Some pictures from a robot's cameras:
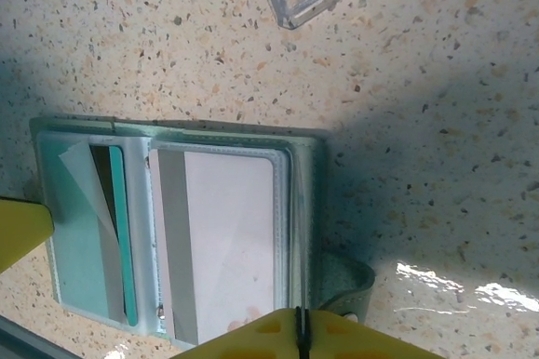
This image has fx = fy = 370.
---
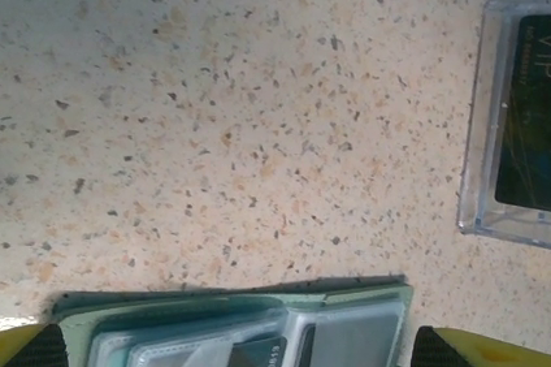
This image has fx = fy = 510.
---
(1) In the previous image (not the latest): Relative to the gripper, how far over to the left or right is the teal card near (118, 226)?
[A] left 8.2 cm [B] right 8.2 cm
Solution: [A]
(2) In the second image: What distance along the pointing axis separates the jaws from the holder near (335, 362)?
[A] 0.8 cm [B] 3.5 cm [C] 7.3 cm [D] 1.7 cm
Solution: [C]
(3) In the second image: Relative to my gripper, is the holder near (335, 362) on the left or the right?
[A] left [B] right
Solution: [B]
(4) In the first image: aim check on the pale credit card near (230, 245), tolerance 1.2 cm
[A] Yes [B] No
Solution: [B]
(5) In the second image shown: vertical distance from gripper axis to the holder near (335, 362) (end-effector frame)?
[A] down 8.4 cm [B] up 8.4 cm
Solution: [A]
